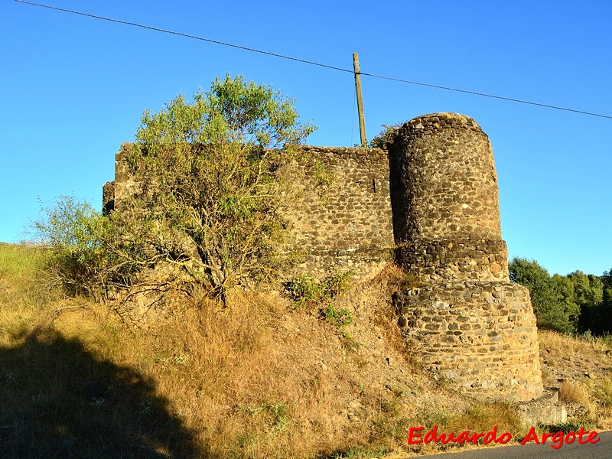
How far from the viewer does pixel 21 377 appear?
9383mm

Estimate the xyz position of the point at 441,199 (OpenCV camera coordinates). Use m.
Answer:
(3.32, -0.74, 13.09)

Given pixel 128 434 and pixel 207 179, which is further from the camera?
pixel 207 179

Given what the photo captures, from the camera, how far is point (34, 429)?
25.5 ft

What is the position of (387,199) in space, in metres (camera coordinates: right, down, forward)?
(2.14, -0.79, 13.95)

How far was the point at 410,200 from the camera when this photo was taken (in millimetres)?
13414

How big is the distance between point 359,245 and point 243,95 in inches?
195

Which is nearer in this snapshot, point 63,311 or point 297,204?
point 63,311

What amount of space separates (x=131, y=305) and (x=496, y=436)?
801 cm

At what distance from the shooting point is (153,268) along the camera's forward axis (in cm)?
1223

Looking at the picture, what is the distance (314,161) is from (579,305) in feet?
121

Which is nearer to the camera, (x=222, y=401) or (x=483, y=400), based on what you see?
(x=222, y=401)

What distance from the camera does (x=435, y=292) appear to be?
12.3 metres

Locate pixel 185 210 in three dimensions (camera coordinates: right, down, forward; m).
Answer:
(-2.61, -0.41, 11.49)

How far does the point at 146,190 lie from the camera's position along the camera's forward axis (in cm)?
1251

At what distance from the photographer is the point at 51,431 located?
781 centimetres

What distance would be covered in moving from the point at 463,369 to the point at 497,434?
1.91m

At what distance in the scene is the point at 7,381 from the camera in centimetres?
924

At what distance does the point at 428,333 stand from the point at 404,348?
651mm

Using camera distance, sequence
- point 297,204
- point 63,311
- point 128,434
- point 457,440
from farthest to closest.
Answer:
point 297,204 → point 63,311 → point 457,440 → point 128,434

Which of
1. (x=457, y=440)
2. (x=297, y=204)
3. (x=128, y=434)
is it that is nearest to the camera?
(x=128, y=434)

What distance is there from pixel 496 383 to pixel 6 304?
11.2 m

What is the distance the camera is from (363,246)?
13.6 m
